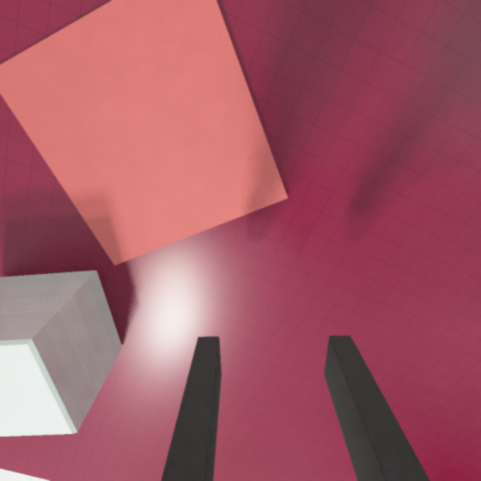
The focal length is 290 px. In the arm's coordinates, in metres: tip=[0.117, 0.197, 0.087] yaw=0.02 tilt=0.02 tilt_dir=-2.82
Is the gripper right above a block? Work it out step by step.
Block: pixel (52, 350)
Where the gripper would land: (265, 280)
Offset right in the picture ≈ -0.083 m
Offset up in the picture ≈ -0.004 m
Picture right, in the arm's axes = (cos(yaw), sin(yaw)) = (cos(0.02), sin(0.02)) = (1.000, 0.020)
Picture up, in the arm's axes = (-sin(yaw), cos(yaw)) = (-0.020, 1.000)
Move = offset right × picture right + offset up × picture up = -0.083 × (1.000, 0.020) + (-0.004) × (-0.020, 1.000) = (-0.083, -0.006) m
Goal = tip + move = (0.117, 0.197) + (-0.083, -0.006) = (0.034, 0.191) m
Distance to move = √((-0.083)² + (-0.006)²) = 0.083 m
Lined up (within 0.02 m)? 0.083 ≥ 0.02, so no
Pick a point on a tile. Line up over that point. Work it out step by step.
Tile: pixel (145, 122)
Where the gripper would land: (265, 280)
Offset right in the picture ≈ -0.049 m
Offset up in the picture ≈ 0.075 m
Picture right, in the arm's axes = (cos(yaw), sin(yaw)) = (cos(0.02), sin(0.02)) = (1.000, 0.020)
Picture up, in the arm's axes = (-sin(yaw), cos(yaw)) = (-0.020, 1.000)
Move = offset right × picture right + offset up × picture up = -0.049 × (1.000, 0.020) + 0.075 × (-0.020, 1.000) = (-0.051, 0.074) m
Goal = tip + move = (0.117, 0.197) + (-0.051, 0.074) = (0.066, 0.271) m
Distance to move = √((-0.051)² + 0.074²) = 0.090 m
Lined up already (within 0.02 m)? 0.090 ≥ 0.02, so no
